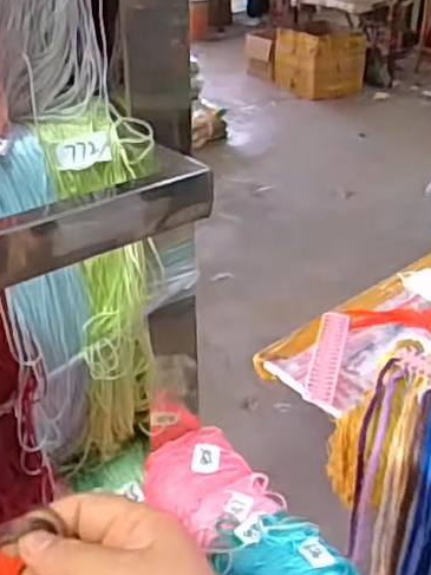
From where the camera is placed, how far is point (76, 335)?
0.468 metres

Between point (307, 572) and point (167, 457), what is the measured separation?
142 millimetres

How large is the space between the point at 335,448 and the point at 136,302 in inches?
38.16

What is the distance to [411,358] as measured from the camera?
134.7 cm

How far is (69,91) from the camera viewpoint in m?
0.413

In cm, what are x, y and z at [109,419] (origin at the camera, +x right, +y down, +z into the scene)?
(-7.9, 9.8, 53.3)

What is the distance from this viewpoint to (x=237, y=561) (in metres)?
0.517

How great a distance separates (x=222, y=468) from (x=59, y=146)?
0.986ft

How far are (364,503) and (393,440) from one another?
149mm

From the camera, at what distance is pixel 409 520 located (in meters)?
1.249

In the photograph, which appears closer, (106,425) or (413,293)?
(106,425)

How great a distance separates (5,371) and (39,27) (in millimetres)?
201

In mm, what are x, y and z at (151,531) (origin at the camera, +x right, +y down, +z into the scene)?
(-30, 114, 340)

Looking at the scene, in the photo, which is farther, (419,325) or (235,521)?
(419,325)

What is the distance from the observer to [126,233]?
14.63 inches

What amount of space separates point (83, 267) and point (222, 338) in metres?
2.143

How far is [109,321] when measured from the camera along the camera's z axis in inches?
18.78

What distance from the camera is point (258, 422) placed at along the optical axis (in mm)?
2224

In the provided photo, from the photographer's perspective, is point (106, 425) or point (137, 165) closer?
point (137, 165)

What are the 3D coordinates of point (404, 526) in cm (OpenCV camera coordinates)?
(32.9, 41.4, 126.4)

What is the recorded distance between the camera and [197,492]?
0.565 m

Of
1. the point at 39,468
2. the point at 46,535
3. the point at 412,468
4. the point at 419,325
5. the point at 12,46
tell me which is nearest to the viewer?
the point at 46,535

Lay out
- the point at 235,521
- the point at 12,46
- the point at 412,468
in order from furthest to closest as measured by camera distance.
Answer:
the point at 412,468 > the point at 235,521 > the point at 12,46
